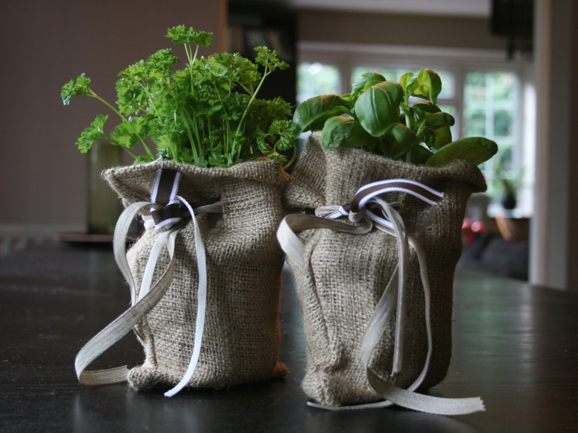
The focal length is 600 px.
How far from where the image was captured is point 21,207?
123 inches

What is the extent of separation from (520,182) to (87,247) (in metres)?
5.34

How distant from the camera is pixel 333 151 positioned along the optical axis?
16.4 inches

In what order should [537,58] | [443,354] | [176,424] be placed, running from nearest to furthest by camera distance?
[176,424], [443,354], [537,58]

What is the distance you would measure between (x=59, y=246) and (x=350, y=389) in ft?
6.55

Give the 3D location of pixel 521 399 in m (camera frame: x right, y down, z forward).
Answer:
(0.17, 0.13, 0.43)

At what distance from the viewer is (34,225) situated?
3.13 metres

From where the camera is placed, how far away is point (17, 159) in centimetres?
310

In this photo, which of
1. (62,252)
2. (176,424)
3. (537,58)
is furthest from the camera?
(537,58)

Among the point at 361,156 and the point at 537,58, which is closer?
the point at 361,156

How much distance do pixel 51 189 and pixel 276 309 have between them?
115 inches

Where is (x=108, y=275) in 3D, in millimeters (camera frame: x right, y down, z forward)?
(-396, 129, 1331)

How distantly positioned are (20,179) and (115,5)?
101 cm

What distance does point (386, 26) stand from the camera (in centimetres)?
617

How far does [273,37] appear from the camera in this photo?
501 cm

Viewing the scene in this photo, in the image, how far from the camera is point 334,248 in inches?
16.1

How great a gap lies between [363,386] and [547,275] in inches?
103

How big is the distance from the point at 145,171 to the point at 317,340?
0.17 m

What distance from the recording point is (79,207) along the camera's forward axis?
10.4ft

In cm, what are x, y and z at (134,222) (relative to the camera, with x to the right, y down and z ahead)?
(-50, 2, 195)

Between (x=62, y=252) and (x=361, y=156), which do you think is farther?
(x=62, y=252)

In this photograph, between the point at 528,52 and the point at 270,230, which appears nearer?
the point at 270,230

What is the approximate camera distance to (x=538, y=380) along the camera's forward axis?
0.48 meters
